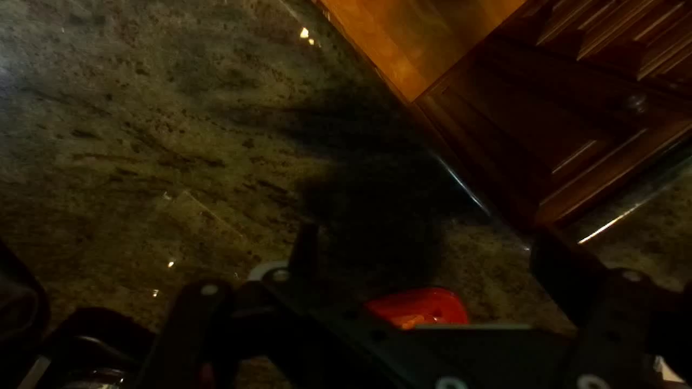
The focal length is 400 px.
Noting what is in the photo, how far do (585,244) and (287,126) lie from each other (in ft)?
1.20

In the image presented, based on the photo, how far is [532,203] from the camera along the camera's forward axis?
1.512 ft

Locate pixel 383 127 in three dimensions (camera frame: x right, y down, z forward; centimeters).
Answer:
(3.4, -6.6, 38.1)

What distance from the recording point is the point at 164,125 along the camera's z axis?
370mm

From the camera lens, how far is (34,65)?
0.34m

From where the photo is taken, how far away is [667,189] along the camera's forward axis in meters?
0.43

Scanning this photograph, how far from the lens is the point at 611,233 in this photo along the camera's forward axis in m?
0.46

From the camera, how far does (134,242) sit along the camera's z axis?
0.43 metres

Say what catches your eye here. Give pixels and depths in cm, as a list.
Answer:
- tabletop [161,134]: 37.3 cm

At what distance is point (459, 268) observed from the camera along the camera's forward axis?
0.47 m

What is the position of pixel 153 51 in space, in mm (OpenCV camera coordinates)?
(-167, -124, 339)

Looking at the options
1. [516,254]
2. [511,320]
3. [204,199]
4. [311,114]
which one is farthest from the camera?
[511,320]

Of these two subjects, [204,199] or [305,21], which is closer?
[305,21]

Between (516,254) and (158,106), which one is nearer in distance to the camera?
(158,106)

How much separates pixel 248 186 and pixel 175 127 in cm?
8.7

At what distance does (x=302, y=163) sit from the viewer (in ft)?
1.29

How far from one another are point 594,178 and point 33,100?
561mm

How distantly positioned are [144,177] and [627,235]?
533 millimetres
